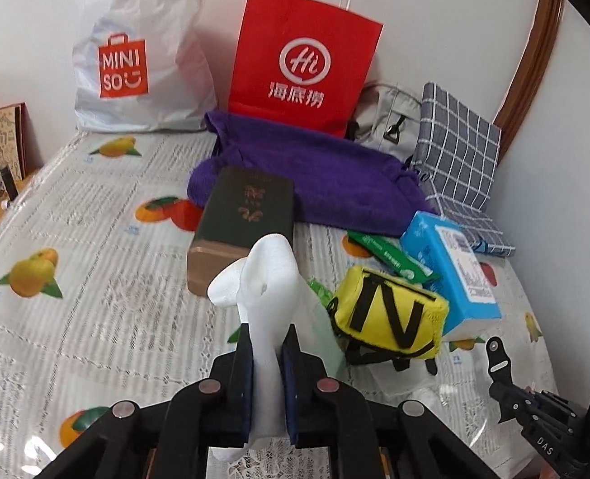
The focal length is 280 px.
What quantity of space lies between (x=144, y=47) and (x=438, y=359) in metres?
0.532

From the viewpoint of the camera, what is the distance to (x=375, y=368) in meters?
0.231

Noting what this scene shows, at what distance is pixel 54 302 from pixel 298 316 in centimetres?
22.1

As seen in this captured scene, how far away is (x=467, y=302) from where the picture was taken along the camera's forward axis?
0.250m

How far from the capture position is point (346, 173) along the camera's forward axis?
1.514 feet

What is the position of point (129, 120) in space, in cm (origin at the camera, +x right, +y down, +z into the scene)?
(-26.1, -20.0, 36.4)

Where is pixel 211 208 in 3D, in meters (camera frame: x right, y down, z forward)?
(-0.070, -0.027, 0.225)

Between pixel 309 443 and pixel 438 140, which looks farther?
pixel 438 140

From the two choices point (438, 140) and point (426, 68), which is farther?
point (426, 68)

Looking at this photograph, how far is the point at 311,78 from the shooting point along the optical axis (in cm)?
42.3

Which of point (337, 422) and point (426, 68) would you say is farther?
point (426, 68)

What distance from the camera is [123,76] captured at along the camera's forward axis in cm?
29.4

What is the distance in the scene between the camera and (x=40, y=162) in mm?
510

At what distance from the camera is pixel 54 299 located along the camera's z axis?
17.5cm

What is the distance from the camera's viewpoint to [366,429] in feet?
0.180

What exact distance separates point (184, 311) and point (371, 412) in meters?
0.191

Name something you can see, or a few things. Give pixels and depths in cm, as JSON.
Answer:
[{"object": "red paper bag", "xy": [302, 55], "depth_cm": 39.1}, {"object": "yellow pouch", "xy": [390, 314], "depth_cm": 20.9}, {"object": "dark tin box", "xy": [243, 214], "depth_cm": 22.7}, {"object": "fruit-print tablecloth", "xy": [80, 290], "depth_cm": 19.2}, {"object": "white soft glove", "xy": [265, 282], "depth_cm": 12.2}, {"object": "checked cushion", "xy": [456, 146], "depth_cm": 46.9}]

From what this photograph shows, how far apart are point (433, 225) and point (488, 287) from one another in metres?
0.108
